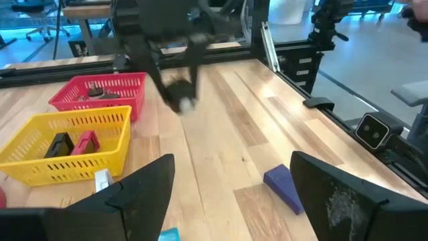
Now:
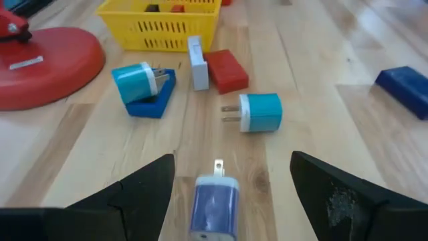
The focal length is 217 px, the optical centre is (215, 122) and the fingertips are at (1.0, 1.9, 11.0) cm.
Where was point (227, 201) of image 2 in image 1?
out of view
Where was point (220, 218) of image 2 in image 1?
out of view
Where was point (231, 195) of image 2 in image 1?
out of view
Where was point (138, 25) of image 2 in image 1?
[43, 168]
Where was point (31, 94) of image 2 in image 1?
out of view
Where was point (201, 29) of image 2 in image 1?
[109, 162]
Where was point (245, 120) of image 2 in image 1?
out of view
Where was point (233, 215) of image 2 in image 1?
out of view
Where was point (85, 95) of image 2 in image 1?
out of view
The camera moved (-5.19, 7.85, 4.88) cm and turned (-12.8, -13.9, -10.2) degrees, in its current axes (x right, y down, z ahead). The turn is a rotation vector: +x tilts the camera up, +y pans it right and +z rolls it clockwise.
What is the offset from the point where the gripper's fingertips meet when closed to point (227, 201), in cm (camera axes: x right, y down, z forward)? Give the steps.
Match in image 1: out of view, so can't triangulate
Estimated depth ≈ 13.2 cm
Right of the camera = (x - centre x) · depth / focal length = (227 - 215) · 13.2 / 217 = 0.7 cm
Down from the camera = (y - centre y) · depth / focal length = (201 - 122) · 13.2 / 217 = 4.8 cm
Offset = (right, down, depth) - fingertips = (0.7, 4.8, 13.2) - (1.0, 1.9, 11.0) = (-0.3, 2.9, 2.2) cm
Between the fingers? no
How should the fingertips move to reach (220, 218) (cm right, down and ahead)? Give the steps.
Match in image 1: out of view, so can't triangulate
Estimated depth ≈ 12.5 cm
Right of the camera = (x - centre x) · depth / focal length = (220 - 215) · 12.5 / 217 = 0.3 cm
Down from the camera = (y - centre y) · depth / focal length = (218 - 122) · 12.5 / 217 = 5.5 cm
Offset = (right, down, depth) - fingertips = (0.3, 5.5, 12.5) - (1.0, 1.9, 11.0) = (-0.7, 3.6, 1.5) cm
Between the fingers? no
